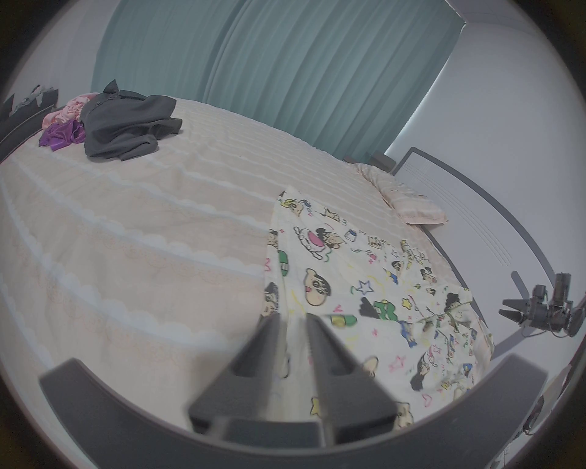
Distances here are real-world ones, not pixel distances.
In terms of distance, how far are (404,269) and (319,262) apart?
24.2 centimetres

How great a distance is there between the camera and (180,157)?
25.1 cm

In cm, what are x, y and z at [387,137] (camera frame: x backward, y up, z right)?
(-131.1, 99.5, 98.2)

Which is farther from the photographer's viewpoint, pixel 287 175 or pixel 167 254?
pixel 287 175

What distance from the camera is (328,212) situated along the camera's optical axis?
0.326 meters

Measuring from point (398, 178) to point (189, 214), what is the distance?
1.483m

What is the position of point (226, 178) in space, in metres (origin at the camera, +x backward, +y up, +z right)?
(-0.269, 0.104, -0.119)

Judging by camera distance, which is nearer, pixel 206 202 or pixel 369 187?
pixel 206 202

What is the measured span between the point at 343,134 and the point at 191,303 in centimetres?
161.8

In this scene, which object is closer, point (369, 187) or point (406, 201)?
point (406, 201)

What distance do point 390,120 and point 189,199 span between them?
1834mm

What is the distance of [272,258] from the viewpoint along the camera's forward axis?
186mm

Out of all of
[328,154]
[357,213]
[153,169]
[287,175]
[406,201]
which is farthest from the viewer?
[328,154]

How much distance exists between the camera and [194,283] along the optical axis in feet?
0.419

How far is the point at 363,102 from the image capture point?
1050 millimetres

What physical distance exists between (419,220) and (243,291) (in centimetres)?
95.3

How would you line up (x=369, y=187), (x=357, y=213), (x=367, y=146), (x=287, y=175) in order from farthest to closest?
1. (x=367, y=146)
2. (x=369, y=187)
3. (x=357, y=213)
4. (x=287, y=175)

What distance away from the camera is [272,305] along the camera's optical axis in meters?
0.145

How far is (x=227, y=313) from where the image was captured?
0.124m

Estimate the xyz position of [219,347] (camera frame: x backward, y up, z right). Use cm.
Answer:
(-10.2, -9.0, -5.7)

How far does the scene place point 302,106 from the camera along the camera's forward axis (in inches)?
42.27

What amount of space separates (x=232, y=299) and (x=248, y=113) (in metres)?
1.456

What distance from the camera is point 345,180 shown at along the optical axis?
681 millimetres
